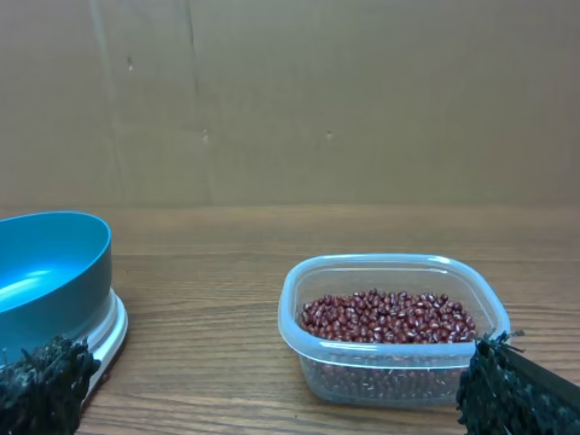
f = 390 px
Estimate how much forward motion is left before the fingertips come level with the bright blue bowl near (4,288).
[A] 0.158m
[B] 0.236m
B

left or right to line up w/ the bright blue bowl?
[A] right
[B] left
B

